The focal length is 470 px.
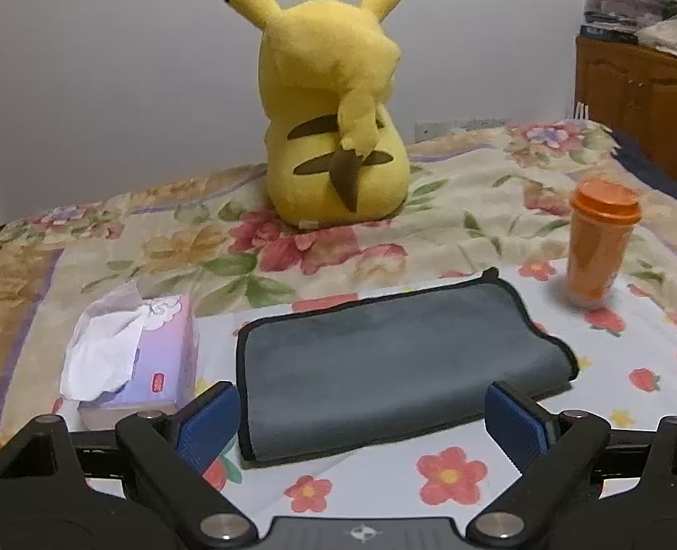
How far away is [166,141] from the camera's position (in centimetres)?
159.6

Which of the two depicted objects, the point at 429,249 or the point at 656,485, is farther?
the point at 429,249

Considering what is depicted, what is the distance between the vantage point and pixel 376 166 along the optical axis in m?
0.704

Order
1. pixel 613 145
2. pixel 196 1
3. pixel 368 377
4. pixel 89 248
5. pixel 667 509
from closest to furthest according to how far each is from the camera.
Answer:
1. pixel 667 509
2. pixel 368 377
3. pixel 89 248
4. pixel 613 145
5. pixel 196 1

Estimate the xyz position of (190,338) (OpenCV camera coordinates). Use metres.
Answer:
(-0.149, 0.063, 0.450)

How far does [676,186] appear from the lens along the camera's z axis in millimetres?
821

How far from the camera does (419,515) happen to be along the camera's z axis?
30.2cm

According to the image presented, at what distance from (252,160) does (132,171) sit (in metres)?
0.470

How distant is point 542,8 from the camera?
61.64 inches

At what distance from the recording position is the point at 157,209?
87.2cm

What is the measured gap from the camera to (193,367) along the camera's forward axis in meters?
0.441

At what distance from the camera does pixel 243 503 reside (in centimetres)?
32.0

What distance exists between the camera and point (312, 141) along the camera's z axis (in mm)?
690

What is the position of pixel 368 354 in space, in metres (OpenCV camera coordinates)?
(0.028, 0.076, 0.443)

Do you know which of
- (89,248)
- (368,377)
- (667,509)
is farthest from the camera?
(89,248)

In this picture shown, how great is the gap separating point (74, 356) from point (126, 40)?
1.448 metres

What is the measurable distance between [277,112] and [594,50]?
1.586m

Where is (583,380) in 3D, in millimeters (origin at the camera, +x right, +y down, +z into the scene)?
(234, 101, 395)

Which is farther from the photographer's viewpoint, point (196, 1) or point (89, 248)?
point (196, 1)

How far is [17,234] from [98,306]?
0.562 m

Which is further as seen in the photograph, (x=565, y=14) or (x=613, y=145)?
(x=565, y=14)

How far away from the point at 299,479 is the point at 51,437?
288mm

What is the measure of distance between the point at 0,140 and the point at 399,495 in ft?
6.211
